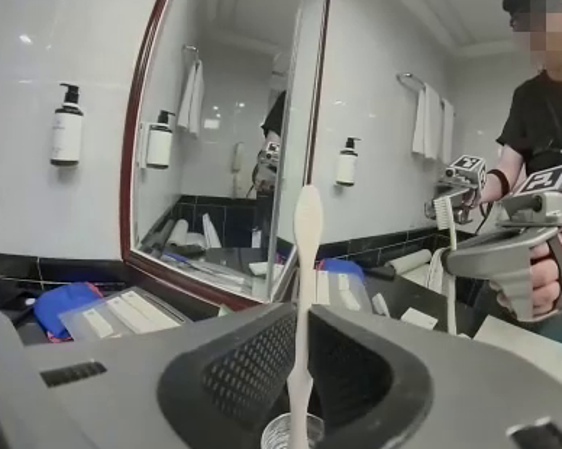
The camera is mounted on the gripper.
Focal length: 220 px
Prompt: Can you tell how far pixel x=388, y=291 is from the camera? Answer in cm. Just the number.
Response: 65.4

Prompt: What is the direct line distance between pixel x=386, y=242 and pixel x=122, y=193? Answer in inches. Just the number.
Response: 41.3

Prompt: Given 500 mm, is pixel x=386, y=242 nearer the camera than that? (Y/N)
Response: N

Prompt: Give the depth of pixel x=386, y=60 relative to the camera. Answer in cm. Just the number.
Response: 70.0

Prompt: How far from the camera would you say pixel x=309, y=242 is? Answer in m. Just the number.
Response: 0.114

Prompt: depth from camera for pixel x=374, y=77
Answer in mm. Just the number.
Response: 691

